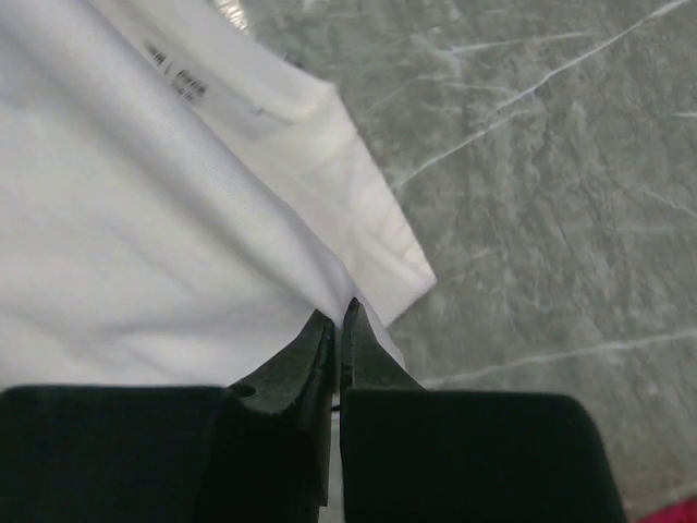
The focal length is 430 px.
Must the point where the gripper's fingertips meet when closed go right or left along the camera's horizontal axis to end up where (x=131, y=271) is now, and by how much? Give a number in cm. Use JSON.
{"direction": "left", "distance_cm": 9.1}

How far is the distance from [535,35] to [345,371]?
0.257 meters

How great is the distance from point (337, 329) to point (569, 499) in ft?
0.302

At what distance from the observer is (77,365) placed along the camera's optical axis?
7.62 inches

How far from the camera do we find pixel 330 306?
0.436 ft

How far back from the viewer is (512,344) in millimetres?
272

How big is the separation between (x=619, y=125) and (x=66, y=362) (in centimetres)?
33.7

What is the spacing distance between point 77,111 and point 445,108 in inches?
7.36

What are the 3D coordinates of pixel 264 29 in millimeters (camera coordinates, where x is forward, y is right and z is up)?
(234, -51, 126)

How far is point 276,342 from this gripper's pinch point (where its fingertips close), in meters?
0.044

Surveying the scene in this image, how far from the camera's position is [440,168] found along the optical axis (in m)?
0.256

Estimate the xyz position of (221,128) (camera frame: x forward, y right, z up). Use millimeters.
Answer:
(235, -74, 72)

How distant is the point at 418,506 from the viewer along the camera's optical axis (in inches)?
1.15

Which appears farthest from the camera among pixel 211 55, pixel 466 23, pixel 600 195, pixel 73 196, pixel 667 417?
pixel 667 417

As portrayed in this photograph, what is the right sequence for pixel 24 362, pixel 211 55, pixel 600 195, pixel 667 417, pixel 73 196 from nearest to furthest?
pixel 73 196 < pixel 24 362 < pixel 211 55 < pixel 600 195 < pixel 667 417

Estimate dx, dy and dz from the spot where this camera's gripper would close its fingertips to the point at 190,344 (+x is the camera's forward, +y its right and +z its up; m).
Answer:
(0.041, -0.069, -0.020)

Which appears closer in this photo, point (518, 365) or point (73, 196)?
point (73, 196)

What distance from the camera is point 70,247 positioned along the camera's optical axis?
180 millimetres

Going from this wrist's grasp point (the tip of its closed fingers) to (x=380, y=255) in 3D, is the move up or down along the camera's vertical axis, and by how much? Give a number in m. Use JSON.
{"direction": "up", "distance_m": 0.021}

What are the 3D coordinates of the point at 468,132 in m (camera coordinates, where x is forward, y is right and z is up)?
(0.257, 0.067, 0.076)

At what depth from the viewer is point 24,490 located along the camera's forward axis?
0.030m

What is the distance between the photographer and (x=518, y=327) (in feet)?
0.892

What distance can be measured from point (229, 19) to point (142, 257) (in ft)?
0.464

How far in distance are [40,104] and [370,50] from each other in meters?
0.164

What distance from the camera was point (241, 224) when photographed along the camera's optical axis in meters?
0.132

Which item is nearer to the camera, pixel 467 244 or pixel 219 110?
pixel 219 110

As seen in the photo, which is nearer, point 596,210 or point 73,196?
point 73,196
